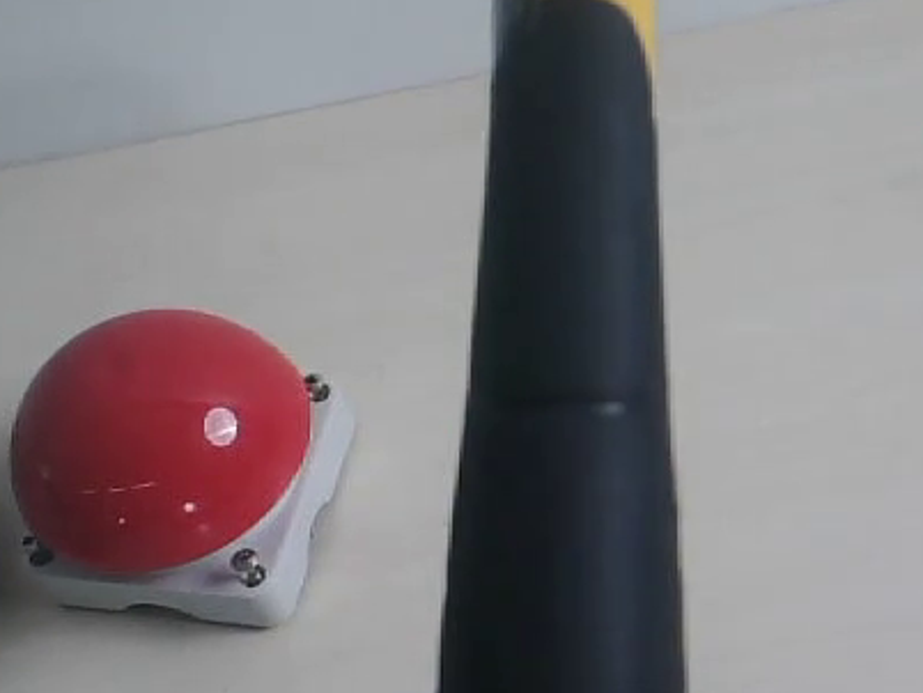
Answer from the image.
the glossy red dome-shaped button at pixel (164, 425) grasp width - 8.4 cm.
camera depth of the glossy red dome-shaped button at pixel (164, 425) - 32.5 cm.
